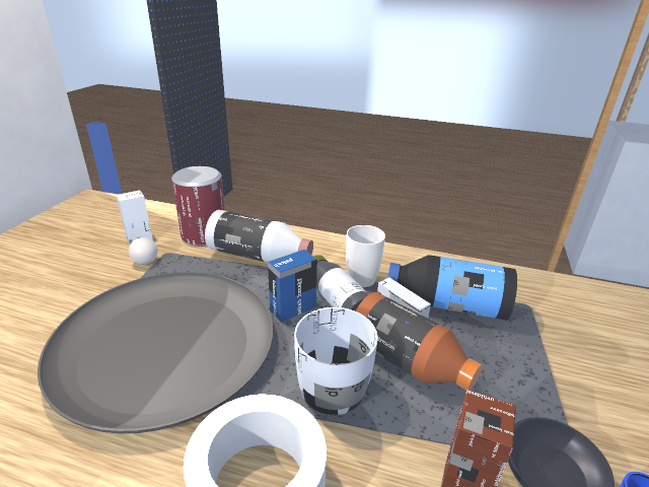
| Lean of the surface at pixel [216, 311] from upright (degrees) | 90 |
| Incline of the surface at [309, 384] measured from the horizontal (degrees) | 85 |
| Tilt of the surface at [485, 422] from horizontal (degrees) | 0 |
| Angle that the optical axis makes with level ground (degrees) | 31 |
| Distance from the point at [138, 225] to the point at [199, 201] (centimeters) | 11.0 |
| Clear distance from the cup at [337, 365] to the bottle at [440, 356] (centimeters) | 1.7 |
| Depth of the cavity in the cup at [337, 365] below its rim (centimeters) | 7.4 |
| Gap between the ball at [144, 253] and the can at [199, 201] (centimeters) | 5.2 |
